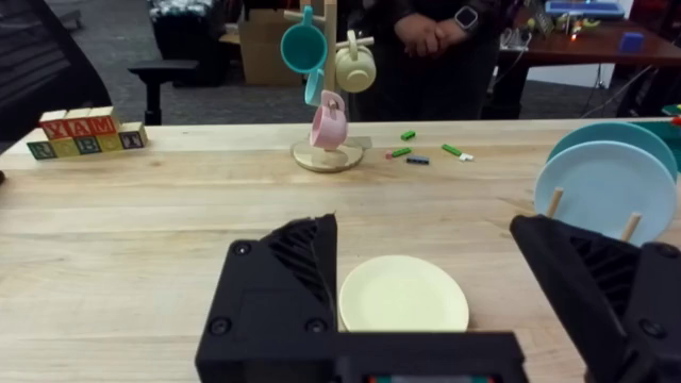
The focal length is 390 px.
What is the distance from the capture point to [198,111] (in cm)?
280.0

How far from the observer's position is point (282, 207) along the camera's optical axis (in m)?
0.48

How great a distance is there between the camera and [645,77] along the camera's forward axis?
229.8 cm

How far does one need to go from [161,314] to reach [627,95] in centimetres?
295.0

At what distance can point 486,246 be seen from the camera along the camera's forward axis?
0.42 m

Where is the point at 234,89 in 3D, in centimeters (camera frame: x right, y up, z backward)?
(-83.0, 85.3, -313.3)

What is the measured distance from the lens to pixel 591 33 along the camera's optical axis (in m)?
1.49

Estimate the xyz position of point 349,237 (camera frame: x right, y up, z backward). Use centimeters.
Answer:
(1.4, -4.7, -43.2)

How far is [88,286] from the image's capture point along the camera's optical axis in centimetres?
37.9

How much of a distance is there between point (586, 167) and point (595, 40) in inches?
53.61

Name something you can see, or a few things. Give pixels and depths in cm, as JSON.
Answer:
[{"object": "mug tree", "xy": [327, 97], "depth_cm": 49.8}]

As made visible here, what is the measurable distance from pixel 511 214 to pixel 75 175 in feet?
1.90

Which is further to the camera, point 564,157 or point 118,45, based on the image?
point 118,45

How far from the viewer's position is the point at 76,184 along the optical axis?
0.52m

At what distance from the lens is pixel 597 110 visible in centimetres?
260.3

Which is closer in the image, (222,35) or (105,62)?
(222,35)

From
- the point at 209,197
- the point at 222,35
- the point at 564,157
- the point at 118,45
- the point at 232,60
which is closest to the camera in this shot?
the point at 564,157

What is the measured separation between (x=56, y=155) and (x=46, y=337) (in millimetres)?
345
